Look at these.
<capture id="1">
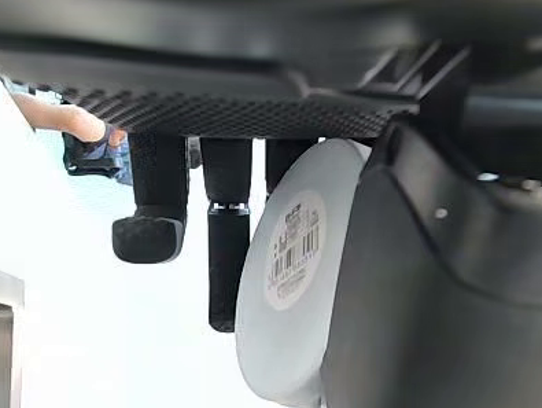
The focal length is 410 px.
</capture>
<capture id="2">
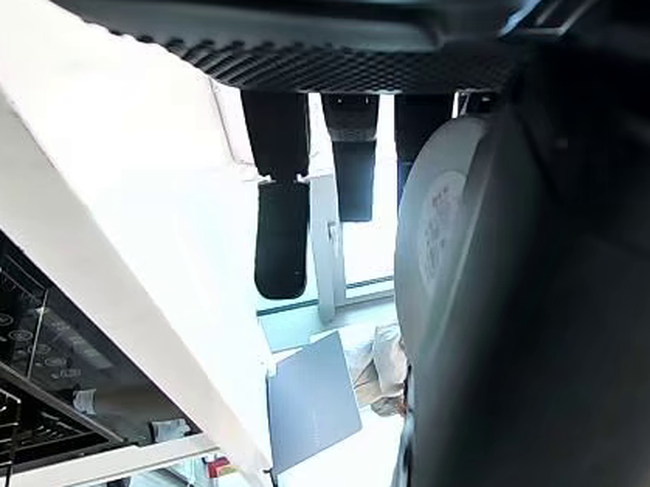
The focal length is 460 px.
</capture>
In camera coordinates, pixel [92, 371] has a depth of 49.0cm.
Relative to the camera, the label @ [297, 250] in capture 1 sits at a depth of 9.4cm.
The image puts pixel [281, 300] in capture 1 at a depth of 9.4cm.
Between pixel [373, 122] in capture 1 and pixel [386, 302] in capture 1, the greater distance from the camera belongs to pixel [373, 122] in capture 1.
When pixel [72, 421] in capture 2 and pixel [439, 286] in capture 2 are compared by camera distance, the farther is pixel [72, 421] in capture 2.
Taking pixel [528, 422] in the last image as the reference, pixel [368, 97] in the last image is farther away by 6.8cm.
